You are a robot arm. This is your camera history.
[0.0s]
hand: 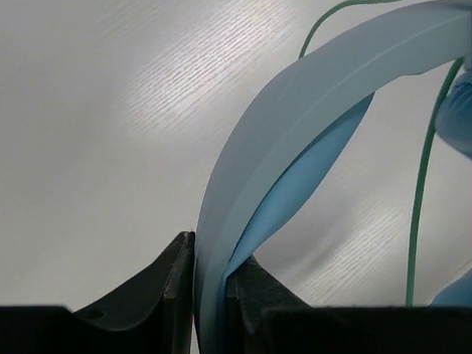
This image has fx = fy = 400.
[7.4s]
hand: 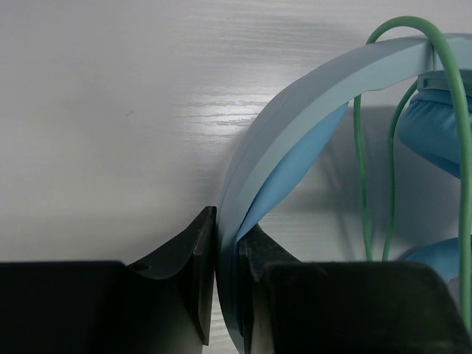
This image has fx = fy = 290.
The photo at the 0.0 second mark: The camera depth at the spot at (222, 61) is 14.0 in.
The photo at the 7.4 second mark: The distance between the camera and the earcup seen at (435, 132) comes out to 4.8 in.
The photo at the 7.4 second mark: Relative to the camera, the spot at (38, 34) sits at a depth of 6.0 in.
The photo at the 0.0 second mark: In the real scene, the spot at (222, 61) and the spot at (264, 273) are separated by 11.3 in, point to point.
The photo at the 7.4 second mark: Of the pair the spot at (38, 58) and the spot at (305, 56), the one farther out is the spot at (305, 56).
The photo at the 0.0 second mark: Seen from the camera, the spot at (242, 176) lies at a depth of 4.1 in.
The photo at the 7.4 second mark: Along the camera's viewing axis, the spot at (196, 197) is 6.6 in out.
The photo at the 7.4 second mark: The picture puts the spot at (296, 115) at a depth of 3.7 in.
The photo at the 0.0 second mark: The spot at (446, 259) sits 14.3 in from the camera.
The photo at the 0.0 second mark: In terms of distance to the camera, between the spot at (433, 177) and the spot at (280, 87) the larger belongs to the spot at (433, 177).
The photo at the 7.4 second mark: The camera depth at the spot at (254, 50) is 6.9 in.
